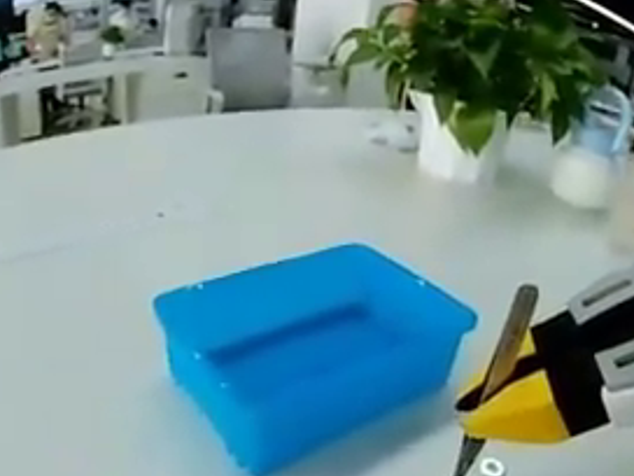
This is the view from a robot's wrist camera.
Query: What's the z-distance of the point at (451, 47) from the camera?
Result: 0.645 m.
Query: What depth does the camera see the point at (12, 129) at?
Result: 2.404 m.
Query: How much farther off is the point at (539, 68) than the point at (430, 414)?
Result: 0.320 m.
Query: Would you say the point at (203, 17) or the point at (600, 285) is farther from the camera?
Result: The point at (203, 17).
